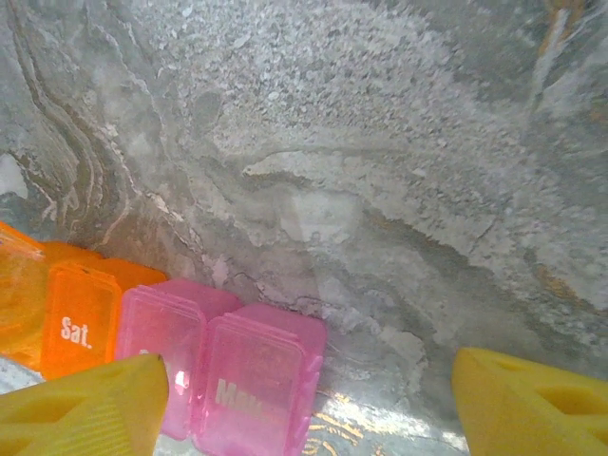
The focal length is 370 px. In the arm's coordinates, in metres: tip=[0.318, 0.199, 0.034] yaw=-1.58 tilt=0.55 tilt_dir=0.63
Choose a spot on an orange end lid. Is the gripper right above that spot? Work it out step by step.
Orange end lid: pixel (87, 289)
Going straight down, the gripper lands at: (309, 368)
Gap right in the picture ≈ -0.067 m
Gap up in the picture ≈ 0.019 m
Picture right, in the arm's axes = (cos(yaw), sin(yaw)) = (cos(-1.58), sin(-1.58)) = (-0.009, -1.000)
Picture up, in the arm's axes = (-sin(yaw), cos(yaw)) = (1.000, -0.009)
Move = gap right × picture right + gap up × picture up = -0.067 × (-0.009, -1.000) + 0.019 × (1.000, -0.009) = (0.020, 0.067) m
Goal = tip + move = (0.318, 0.199) + (0.020, 0.067) = (0.338, 0.266) m
Distance to move = √(0.020² + 0.067²) = 0.070 m
Lined up (within 0.02 m)? 0.070 ≥ 0.02, so no
